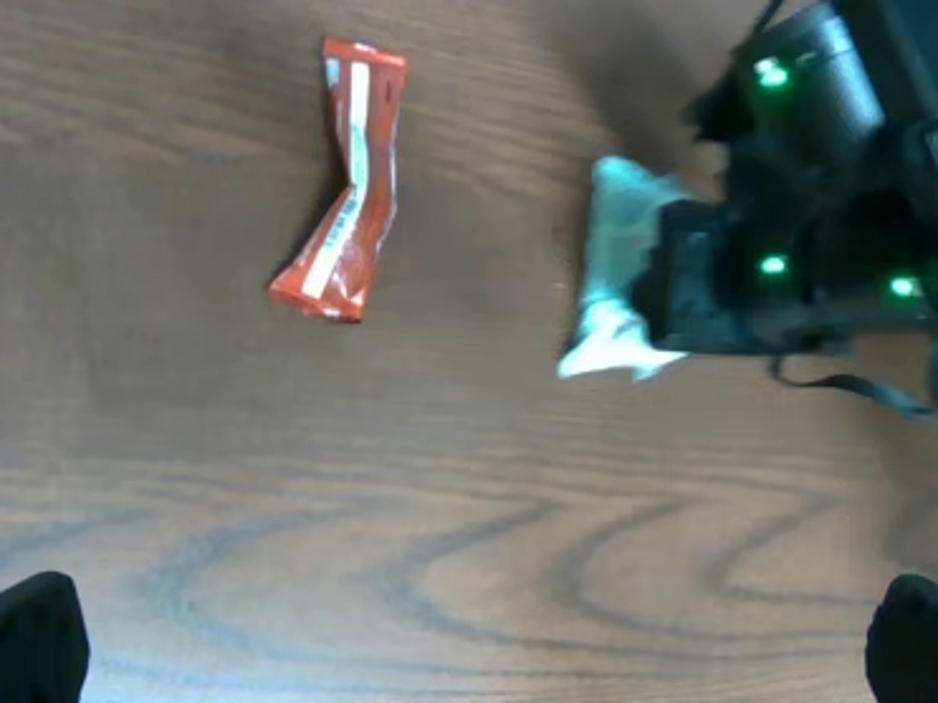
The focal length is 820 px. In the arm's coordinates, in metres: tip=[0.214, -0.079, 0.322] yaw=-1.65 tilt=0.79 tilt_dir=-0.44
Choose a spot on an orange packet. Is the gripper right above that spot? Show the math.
Orange packet: pixel (327, 279)
Going straight down, the gripper lands at: (235, 570)
Error right in the image ~ 0.031 m
Error up in the image ~ 0.148 m
Image right, in the arm's axes = (cos(yaw), sin(yaw)) = (cos(-1.65), sin(-1.65)) = (-0.079, -0.997)
Image up, in the arm's axes = (-sin(yaw), cos(yaw)) = (0.997, -0.079)
Move = error right * image right + error up * image up = 0.031 * (-0.079, -0.997) + 0.148 * (0.997, -0.079) = (0.145, -0.043) m
Goal = tip + move = (0.214, -0.079) + (0.145, -0.043) = (0.359, -0.122) m
Distance to move = sqrt(0.145**2 + (-0.043)**2) = 0.151 m
Lined up (within 0.02 m)? 0.151 >= 0.02, so no
